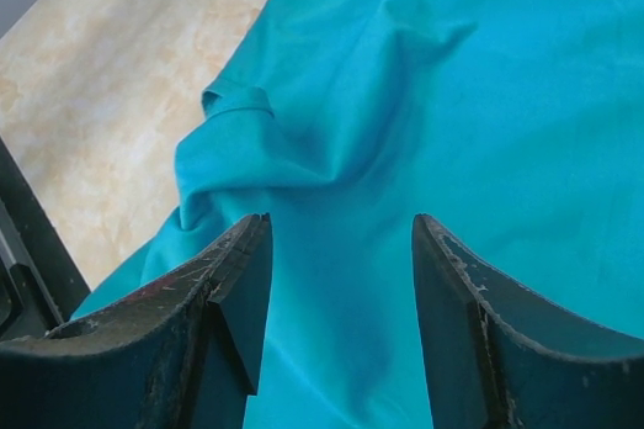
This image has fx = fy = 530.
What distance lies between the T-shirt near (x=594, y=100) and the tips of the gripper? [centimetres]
around 21.8 centimetres

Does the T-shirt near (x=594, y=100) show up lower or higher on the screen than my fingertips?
higher

